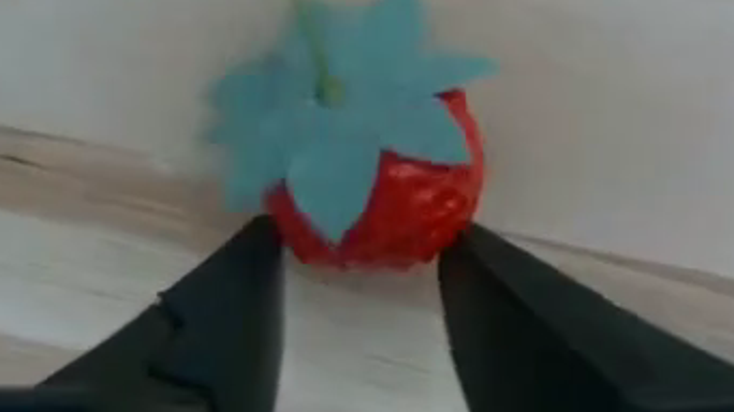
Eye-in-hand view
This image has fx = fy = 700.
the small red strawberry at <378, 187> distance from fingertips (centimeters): 1.6
